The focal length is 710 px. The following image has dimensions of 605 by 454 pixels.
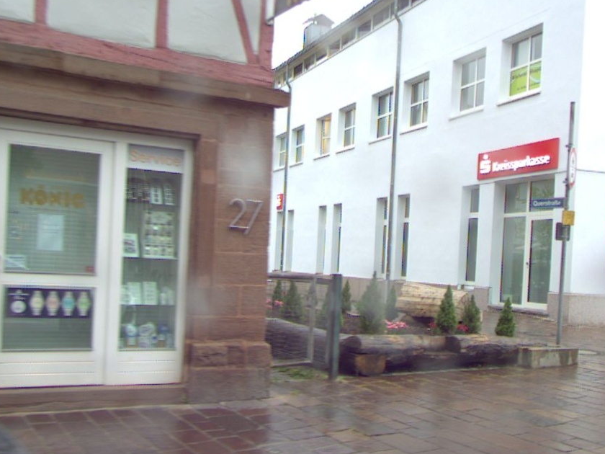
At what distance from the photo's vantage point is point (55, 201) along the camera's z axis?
618 cm

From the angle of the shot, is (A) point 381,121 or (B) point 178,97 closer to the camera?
(B) point 178,97

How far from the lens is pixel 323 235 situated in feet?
90.2

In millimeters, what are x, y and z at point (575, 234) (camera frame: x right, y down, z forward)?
(5973, 173, 15825)

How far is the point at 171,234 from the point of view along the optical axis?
6694 mm

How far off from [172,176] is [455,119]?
14467mm

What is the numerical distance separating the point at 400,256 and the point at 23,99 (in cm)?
1797

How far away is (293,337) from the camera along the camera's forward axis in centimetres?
892

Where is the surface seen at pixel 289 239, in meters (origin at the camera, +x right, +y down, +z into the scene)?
(-0.62, 0.54, 31.22)

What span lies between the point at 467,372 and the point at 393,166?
14.7 m

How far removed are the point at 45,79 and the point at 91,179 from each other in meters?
0.90

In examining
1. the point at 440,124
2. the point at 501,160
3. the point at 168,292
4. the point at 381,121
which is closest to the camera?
the point at 168,292

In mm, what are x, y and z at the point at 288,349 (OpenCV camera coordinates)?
(-169, 1380, 8249)

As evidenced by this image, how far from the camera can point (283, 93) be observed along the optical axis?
22.3 feet

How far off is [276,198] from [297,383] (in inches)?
997

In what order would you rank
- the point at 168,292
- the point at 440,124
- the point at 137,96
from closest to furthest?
the point at 137,96 → the point at 168,292 → the point at 440,124

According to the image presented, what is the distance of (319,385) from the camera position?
771 cm

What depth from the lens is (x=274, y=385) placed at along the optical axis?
721 centimetres

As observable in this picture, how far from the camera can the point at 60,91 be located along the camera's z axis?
232 inches

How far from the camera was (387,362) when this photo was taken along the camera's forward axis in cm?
898

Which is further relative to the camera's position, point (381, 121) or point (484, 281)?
point (381, 121)

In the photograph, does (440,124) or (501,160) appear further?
(440,124)

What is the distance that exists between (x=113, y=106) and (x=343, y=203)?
20211 millimetres
